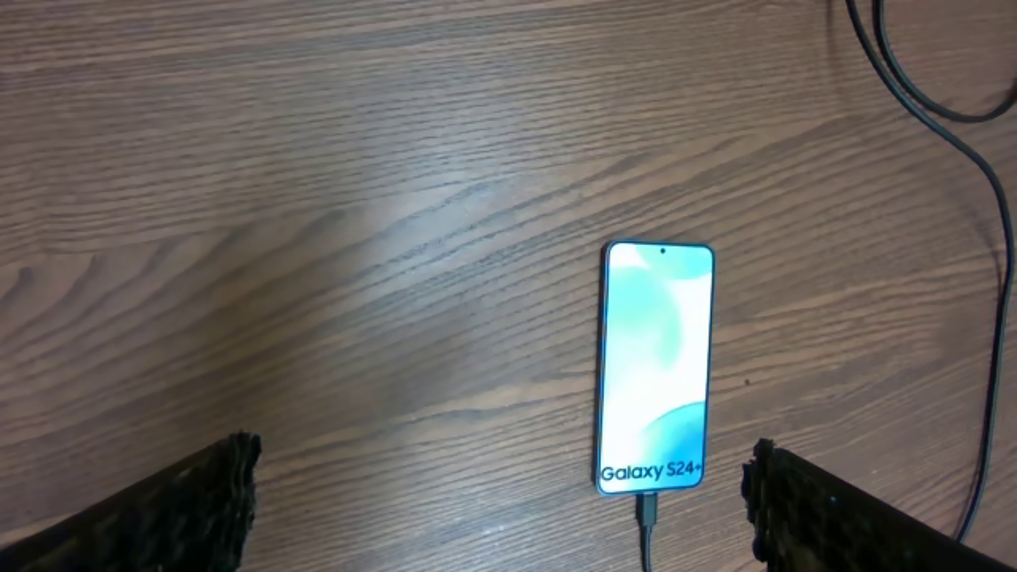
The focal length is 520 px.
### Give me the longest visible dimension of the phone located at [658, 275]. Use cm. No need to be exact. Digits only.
16

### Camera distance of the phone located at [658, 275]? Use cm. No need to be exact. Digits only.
32

